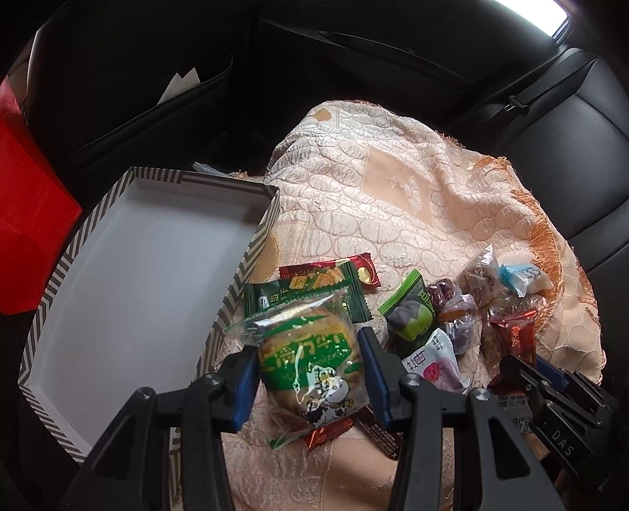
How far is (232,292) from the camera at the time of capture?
177 millimetres

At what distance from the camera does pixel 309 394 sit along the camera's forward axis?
0.296ft

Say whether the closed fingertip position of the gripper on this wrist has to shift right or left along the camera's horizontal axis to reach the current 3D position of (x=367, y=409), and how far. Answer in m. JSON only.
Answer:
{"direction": "right", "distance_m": 0.040}

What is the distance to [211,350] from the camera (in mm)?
157

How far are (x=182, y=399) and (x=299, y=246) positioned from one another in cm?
17.8

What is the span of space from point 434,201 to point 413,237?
181 millimetres

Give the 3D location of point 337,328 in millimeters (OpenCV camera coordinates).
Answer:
(12, 27, 106)

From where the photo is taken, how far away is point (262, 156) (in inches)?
27.53

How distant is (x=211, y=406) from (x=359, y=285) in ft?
0.480

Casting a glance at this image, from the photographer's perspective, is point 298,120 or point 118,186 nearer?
point 118,186

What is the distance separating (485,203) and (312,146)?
277 mm

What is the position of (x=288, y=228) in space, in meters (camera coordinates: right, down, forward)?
(-0.022, -0.042, 0.242)

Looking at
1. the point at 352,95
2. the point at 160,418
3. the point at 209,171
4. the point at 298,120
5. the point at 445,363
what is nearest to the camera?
the point at 160,418

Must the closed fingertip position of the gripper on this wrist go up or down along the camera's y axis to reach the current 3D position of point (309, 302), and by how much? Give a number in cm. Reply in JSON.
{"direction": "up", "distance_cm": 2.0}

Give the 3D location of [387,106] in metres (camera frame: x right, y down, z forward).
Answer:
(0.203, -0.431, 0.509)

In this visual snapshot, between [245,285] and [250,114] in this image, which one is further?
[250,114]

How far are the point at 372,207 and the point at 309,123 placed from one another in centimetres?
23.2

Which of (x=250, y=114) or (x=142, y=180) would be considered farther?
(x=250, y=114)

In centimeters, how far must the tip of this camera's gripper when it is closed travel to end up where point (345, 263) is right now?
8.5

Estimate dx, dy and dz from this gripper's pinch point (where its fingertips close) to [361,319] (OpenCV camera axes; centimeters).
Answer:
(3.8, 0.2, 4.2)

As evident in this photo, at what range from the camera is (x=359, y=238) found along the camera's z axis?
0.786 feet

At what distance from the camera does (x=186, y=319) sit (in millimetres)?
188

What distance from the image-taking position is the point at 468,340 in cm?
16.5

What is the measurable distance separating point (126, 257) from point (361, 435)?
286 mm

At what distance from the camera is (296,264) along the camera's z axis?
0.689 feet

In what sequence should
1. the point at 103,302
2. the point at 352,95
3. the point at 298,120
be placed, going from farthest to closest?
the point at 298,120 → the point at 352,95 → the point at 103,302

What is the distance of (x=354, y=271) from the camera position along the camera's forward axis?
19.5cm
